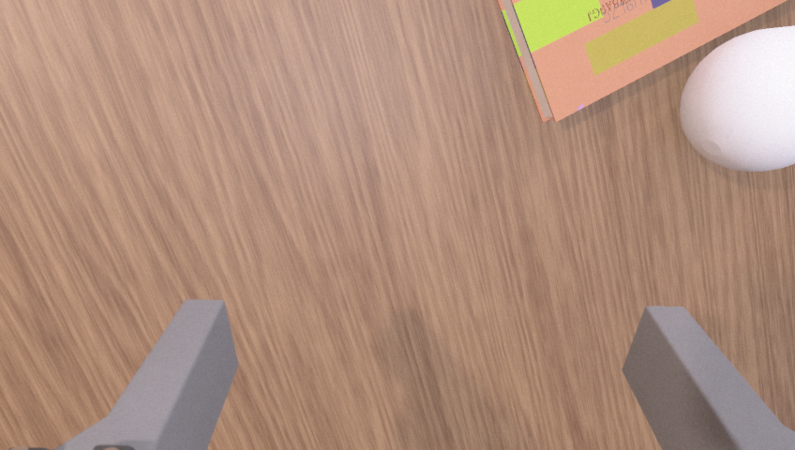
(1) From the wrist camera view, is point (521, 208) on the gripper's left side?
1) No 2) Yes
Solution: 1
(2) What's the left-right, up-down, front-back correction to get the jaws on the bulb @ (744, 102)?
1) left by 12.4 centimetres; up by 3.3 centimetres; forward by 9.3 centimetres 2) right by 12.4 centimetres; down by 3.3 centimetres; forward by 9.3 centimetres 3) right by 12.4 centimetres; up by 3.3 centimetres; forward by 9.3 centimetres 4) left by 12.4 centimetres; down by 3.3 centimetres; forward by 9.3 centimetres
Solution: 3
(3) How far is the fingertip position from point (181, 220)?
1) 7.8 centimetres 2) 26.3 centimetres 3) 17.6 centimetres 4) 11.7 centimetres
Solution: 4
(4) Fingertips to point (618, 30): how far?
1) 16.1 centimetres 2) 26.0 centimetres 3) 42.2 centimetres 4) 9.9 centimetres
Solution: 1
